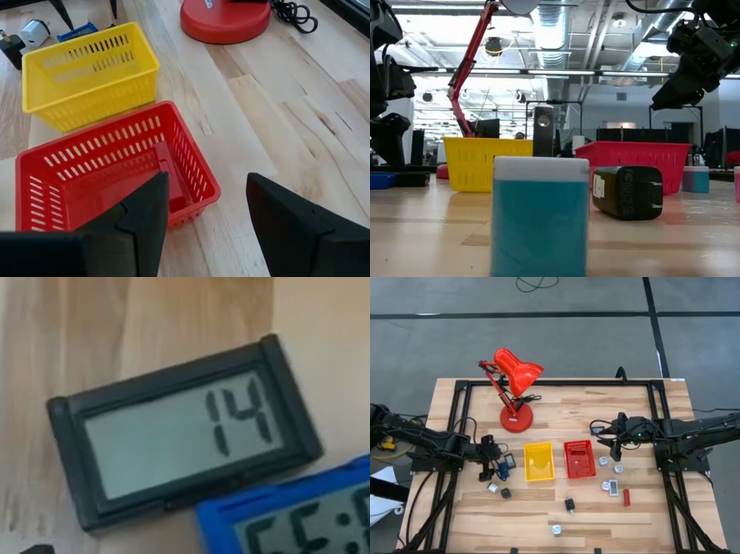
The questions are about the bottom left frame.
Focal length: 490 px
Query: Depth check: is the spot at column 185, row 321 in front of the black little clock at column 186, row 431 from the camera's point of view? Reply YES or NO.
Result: NO
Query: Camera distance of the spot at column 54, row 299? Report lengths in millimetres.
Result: 152 millimetres
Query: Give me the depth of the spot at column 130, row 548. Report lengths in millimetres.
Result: 127 millimetres
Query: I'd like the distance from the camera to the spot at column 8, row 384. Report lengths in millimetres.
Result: 142 millimetres
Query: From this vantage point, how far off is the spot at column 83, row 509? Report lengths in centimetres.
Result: 12.0 centimetres
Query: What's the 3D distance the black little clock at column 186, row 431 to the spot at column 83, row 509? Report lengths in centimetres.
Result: 3.3 centimetres
